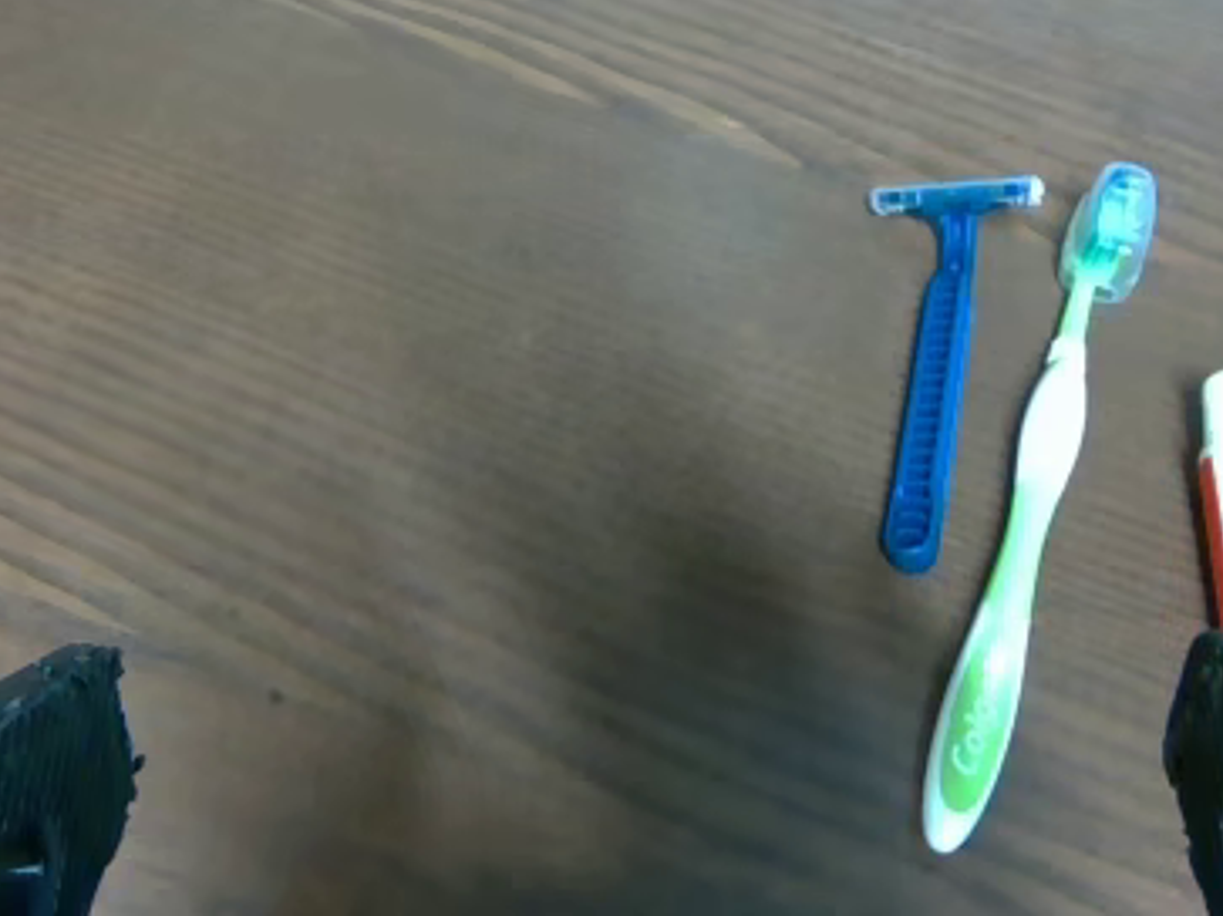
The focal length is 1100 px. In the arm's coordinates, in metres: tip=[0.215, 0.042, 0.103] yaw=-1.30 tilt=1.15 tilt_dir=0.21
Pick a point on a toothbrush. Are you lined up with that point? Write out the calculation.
Toothbrush: pixel (1110, 227)
Spot straight below the gripper: below the image
Error right in the image ≈ 0.142 m
Error up in the image ≈ 0.164 m
Image right, in the arm's axes = (cos(yaw), sin(yaw)) = (cos(-1.30), sin(-1.30)) = (0.267, -0.964)
Image up, in the arm's axes = (-sin(yaw), cos(yaw)) = (0.964, 0.267)
Move = error right · image right + error up · image up = 0.142 · (0.267, -0.964) + 0.164 · (0.964, 0.267) = (0.196, -0.093) m
Target = tip + move = (0.215, 0.042) + (0.196, -0.093) = (0.411, -0.051) m
Distance to move = √(0.196² + (-0.093)²) = 0.217 m
Lined up (within 0.02 m)? 0.217 ≥ 0.02, so no
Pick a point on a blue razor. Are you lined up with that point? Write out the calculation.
Blue razor: pixel (951, 207)
Spot straight below the gripper: below the image
Error right in the image ≈ 0.105 m
Error up in the image ≈ 0.176 m
Image right, in the arm's axes = (cos(yaw), sin(yaw)) = (cos(-1.30), sin(-1.30)) = (0.267, -0.964)
Image up, in the arm's axes = (-sin(yaw), cos(yaw)) = (0.964, 0.267)
Move = error right · image right + error up · image up = 0.105 · (0.267, -0.964) + 0.176 · (0.964, 0.267) = (0.198, -0.054) m
Target = tip + move = (0.215, 0.042) + (0.198, -0.054) = (0.413, -0.012) m
Distance to move = √(0.198² + (-0.054)²) = 0.205 m
Lined up (within 0.02 m)? 0.205 ≥ 0.02, so no
